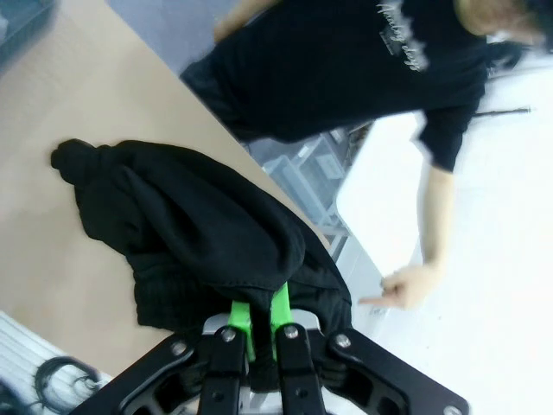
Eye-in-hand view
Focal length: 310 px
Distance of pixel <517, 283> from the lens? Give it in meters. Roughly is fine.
roughly 1.30 meters

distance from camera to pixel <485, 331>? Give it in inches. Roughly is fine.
roughly 50 inches

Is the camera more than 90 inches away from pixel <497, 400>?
no

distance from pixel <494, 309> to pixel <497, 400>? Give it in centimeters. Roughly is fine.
roughly 50 centimeters

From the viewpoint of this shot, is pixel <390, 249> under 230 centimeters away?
yes

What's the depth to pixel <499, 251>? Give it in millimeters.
roughly 1483 millimeters

